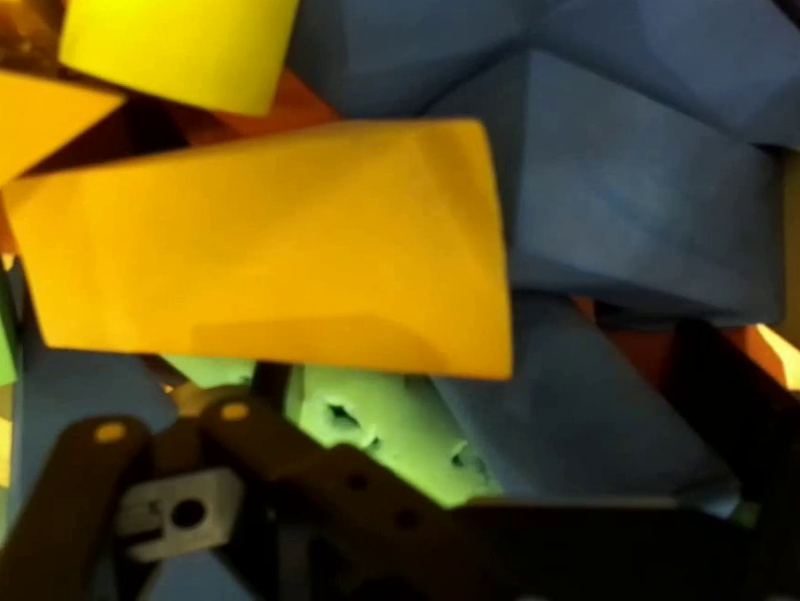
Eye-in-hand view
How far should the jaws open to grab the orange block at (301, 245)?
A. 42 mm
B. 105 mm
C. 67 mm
A. 42 mm
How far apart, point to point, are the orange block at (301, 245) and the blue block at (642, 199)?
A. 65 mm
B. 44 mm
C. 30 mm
A. 65 mm
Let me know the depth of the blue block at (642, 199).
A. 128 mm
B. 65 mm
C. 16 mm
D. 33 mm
A. 128 mm
